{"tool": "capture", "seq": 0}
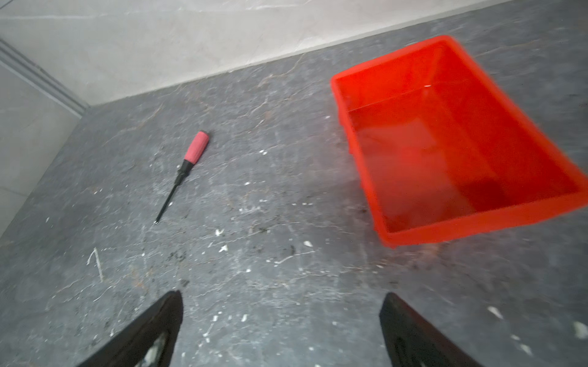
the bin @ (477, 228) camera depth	145 mm
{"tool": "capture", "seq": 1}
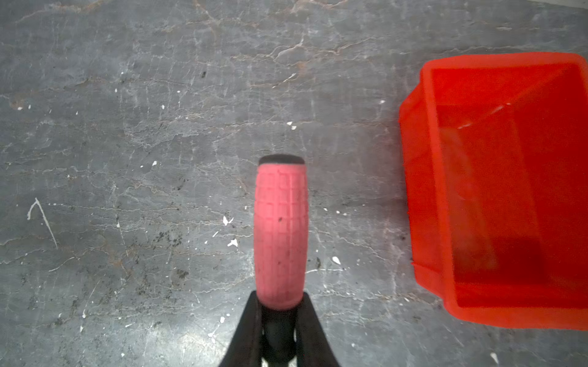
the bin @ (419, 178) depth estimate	190 mm
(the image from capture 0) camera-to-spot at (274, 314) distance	218 mm
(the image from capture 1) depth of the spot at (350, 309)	207 mm
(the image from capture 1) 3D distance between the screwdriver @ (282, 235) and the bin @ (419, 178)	177 mm
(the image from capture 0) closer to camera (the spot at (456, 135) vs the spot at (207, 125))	the spot at (456, 135)
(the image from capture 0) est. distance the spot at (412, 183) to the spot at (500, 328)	127 mm
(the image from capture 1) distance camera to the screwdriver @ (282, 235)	68 mm
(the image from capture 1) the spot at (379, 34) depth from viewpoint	258 mm
